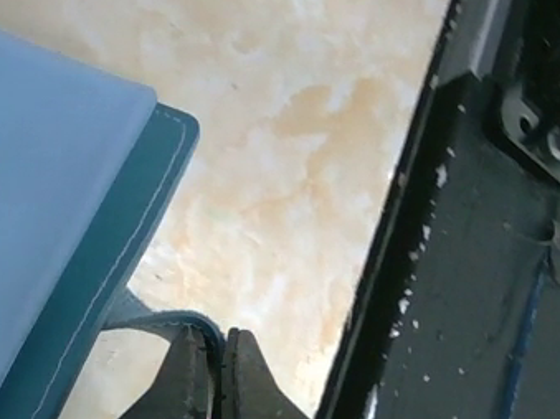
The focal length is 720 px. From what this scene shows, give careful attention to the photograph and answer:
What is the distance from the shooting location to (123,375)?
0.19 m

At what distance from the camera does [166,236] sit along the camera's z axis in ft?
0.67

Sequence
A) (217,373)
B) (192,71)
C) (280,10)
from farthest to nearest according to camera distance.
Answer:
1. (280,10)
2. (192,71)
3. (217,373)

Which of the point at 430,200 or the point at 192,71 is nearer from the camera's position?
the point at 192,71

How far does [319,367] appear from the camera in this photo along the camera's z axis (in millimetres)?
230

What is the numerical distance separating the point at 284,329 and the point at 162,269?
46 mm

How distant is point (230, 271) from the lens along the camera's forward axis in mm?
216

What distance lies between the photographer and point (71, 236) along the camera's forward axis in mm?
145

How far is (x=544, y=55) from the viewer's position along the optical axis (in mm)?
313

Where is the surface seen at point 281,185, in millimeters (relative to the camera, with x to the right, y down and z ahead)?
(0, -7, 233)

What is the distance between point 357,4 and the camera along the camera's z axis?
10.53 inches

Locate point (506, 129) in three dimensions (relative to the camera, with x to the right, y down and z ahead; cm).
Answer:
(8.8, -3.1, 29.1)

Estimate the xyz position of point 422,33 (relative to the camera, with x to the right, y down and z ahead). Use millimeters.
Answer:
(54, -67, 286)

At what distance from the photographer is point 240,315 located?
0.21 meters

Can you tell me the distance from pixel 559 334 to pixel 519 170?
6.8 centimetres

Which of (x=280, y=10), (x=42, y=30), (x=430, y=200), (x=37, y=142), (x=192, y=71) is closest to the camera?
(x=37, y=142)

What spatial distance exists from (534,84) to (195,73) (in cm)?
15.6

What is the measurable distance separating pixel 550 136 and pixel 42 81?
22.0 cm

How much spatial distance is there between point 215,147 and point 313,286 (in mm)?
55

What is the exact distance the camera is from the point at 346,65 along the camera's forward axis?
0.26 meters

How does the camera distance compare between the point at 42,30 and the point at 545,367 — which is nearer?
the point at 42,30

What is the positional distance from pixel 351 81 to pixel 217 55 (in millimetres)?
55

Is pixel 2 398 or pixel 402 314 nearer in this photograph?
pixel 2 398
